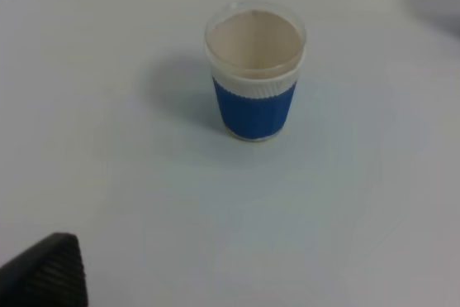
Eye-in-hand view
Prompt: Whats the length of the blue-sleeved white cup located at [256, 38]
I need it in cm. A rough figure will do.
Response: 11 cm.

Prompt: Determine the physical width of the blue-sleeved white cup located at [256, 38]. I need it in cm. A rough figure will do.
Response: 6 cm.

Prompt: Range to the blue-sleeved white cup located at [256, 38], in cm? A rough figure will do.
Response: 38 cm.

